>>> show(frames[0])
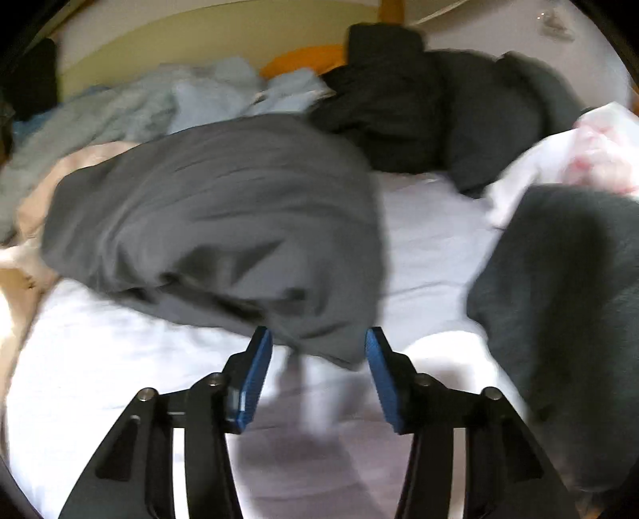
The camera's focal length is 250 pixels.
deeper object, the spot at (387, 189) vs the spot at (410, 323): the spot at (387, 189)
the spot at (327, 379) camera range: 6.4 inches
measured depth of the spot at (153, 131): 17.9 inches
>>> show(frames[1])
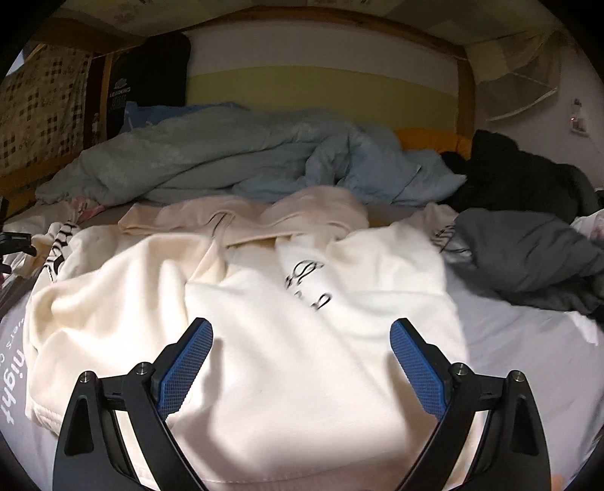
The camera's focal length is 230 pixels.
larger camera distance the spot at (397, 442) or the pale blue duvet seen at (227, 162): the pale blue duvet seen at (227, 162)
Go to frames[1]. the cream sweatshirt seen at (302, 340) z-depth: 5.8 inches
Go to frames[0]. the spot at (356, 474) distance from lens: 4.5 inches
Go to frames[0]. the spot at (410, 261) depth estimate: 9.9 inches
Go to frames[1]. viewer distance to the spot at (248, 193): 23.6 inches
